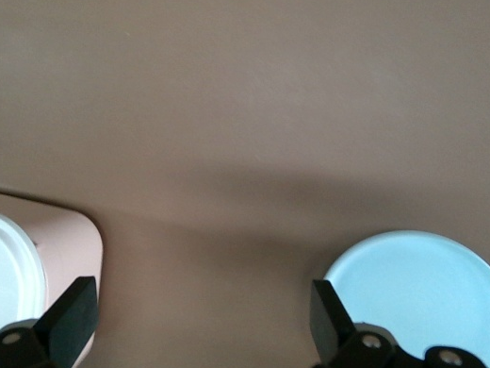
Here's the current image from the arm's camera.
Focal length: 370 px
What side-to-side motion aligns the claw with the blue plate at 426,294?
21.3 cm right
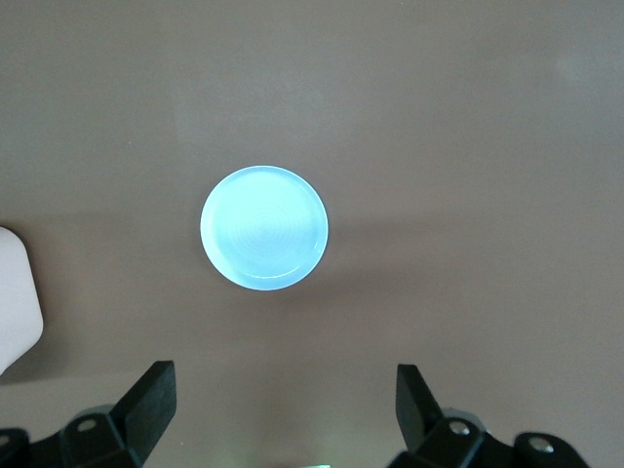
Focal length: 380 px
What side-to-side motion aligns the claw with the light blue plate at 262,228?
6.2 cm left
